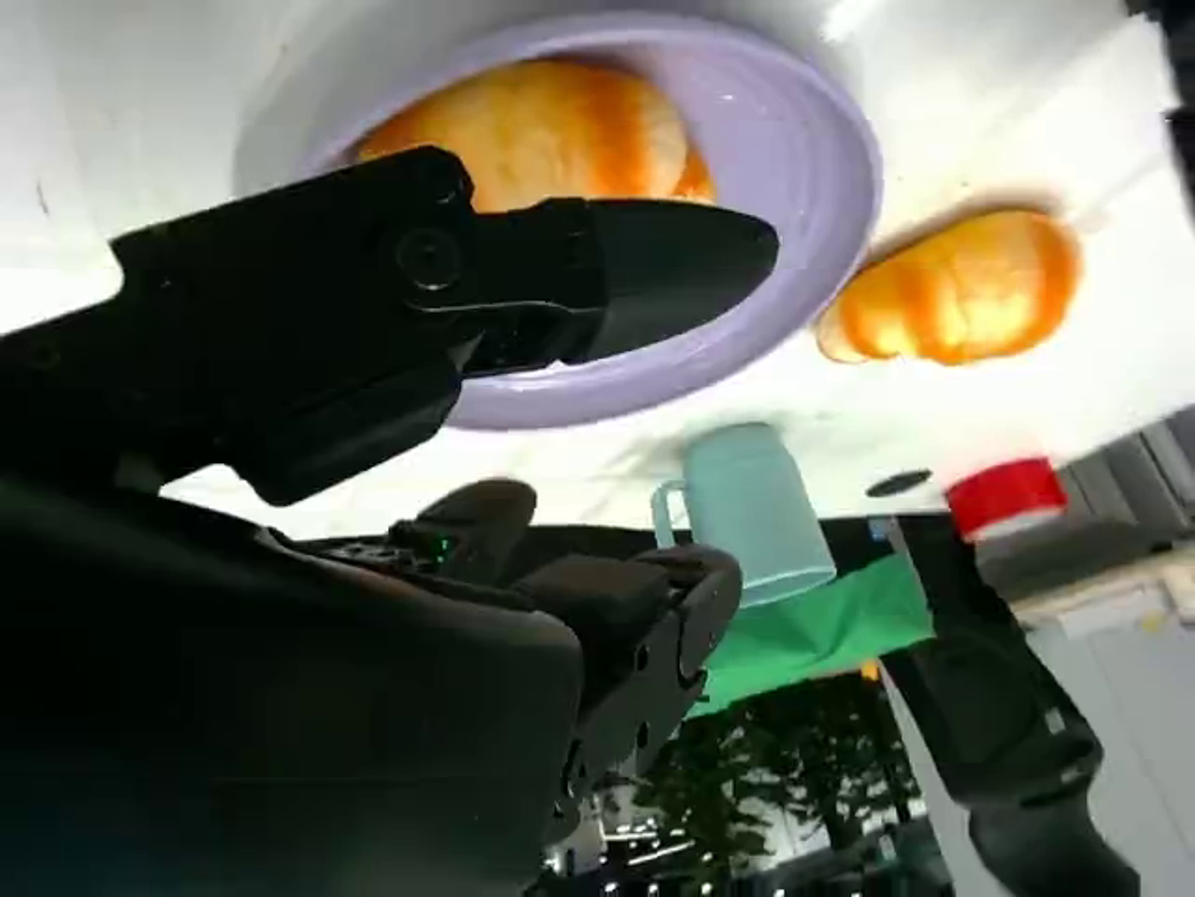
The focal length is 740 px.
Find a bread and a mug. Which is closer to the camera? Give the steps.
Bread: at (542, 129), depth ≈ 17.9 cm
Mug: at (744, 496), depth ≈ 43.3 cm
Comparison: 17.9 < 43.3
Closer: bread
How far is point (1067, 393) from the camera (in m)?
0.495
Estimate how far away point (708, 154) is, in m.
0.225
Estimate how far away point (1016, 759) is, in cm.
111.3
